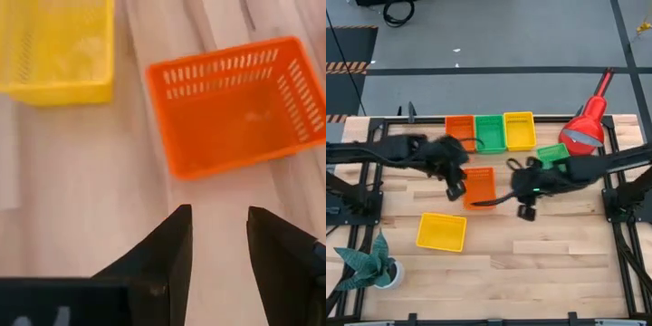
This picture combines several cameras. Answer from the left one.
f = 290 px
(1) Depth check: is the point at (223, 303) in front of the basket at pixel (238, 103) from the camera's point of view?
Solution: Yes
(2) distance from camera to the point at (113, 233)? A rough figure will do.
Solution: Approximately 11 in
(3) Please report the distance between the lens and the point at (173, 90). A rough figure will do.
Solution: Approximately 12 in
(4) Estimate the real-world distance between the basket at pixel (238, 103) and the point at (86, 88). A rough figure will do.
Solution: Approximately 6 in
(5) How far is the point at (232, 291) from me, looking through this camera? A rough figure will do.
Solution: Approximately 10 in
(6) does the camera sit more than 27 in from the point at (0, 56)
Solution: No
